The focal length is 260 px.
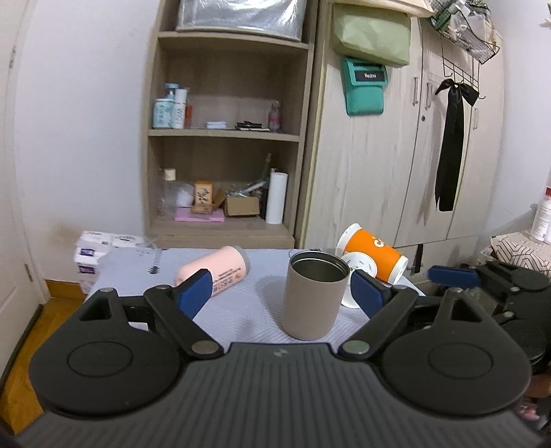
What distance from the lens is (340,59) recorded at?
643mm

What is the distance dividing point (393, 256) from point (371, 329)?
429 millimetres

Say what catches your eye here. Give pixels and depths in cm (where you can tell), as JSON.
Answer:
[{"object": "white floral cup", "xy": [361, 261], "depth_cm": 41.1}, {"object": "pink bottle", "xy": [215, 270]}, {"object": "taupe metal cup", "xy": [313, 296], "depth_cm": 28.2}, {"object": "white tablecloth", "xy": [248, 309], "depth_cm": 36.2}, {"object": "orange paper cup", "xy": [373, 248], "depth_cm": 46.7}]

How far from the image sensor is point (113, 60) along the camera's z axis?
2.596 feet

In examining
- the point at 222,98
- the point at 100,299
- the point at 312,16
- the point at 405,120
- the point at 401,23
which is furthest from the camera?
the point at 222,98

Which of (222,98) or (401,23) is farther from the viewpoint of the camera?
(222,98)

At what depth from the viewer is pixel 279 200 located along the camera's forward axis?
0.890 meters

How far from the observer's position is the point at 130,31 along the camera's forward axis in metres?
0.765

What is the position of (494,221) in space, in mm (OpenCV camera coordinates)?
(1207, 53, 1067)

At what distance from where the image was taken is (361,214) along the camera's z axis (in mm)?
842

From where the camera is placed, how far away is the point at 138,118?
0.915 meters

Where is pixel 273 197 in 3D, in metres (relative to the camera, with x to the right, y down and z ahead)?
(-0.019, -0.049, 0.883)

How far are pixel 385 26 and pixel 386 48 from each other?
72 millimetres

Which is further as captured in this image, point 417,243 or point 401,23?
point 417,243

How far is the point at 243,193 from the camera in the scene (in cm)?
96.4

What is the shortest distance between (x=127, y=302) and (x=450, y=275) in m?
0.248

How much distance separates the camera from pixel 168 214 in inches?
34.14

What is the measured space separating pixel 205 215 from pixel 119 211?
492mm
